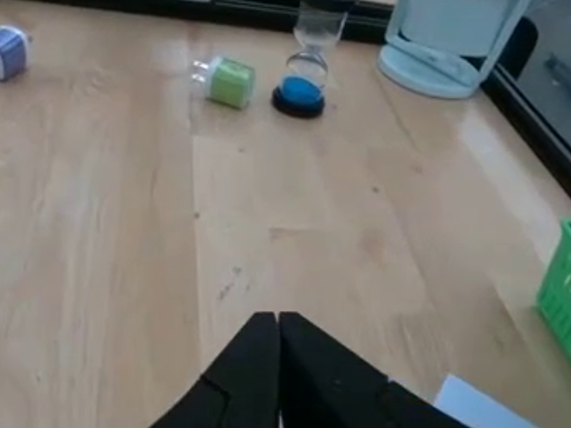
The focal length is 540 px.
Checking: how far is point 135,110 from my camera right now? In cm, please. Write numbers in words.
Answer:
forty-one centimetres
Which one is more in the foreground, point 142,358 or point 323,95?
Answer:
point 142,358
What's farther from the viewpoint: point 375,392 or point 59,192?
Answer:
point 59,192
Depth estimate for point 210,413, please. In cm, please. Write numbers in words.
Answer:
six centimetres
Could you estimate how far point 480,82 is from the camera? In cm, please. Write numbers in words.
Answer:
fifty-four centimetres
